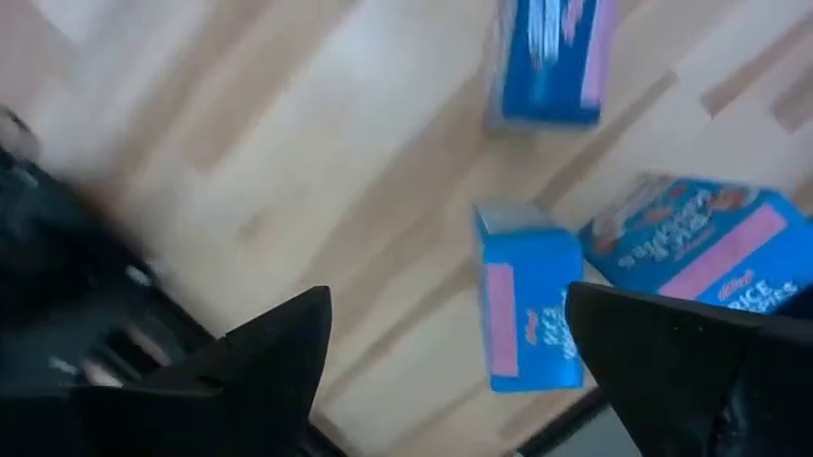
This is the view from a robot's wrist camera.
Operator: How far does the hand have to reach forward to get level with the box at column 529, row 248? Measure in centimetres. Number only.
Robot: 6.8
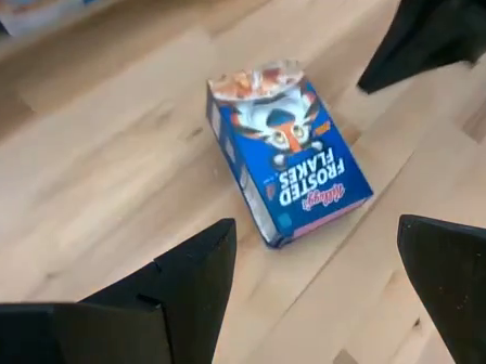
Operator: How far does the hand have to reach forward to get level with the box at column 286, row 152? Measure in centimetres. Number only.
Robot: 12.8
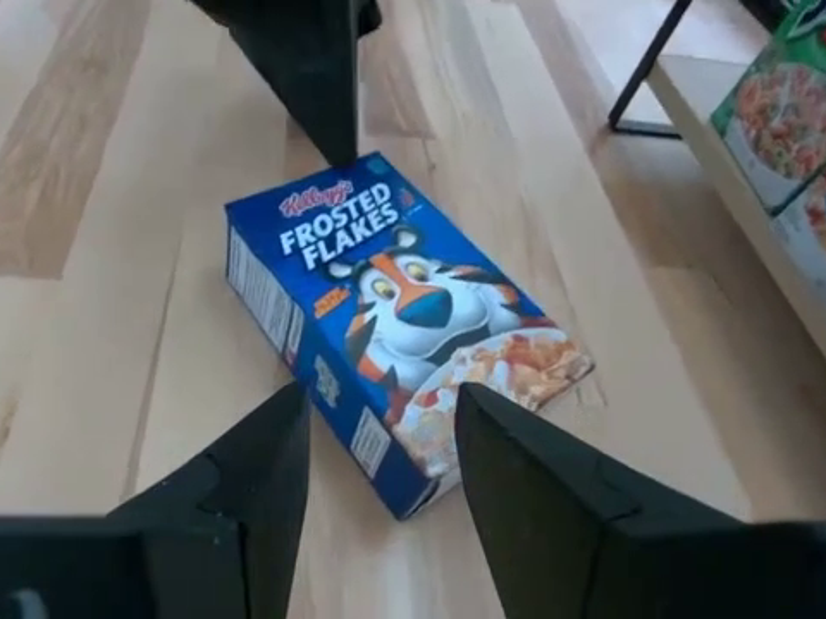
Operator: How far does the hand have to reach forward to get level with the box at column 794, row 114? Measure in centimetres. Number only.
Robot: 14.4
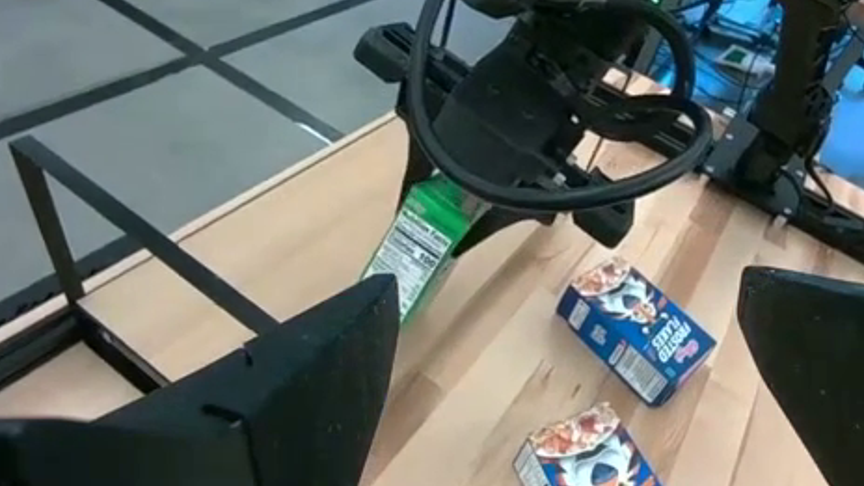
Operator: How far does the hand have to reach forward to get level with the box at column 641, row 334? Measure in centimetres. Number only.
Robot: 34.3
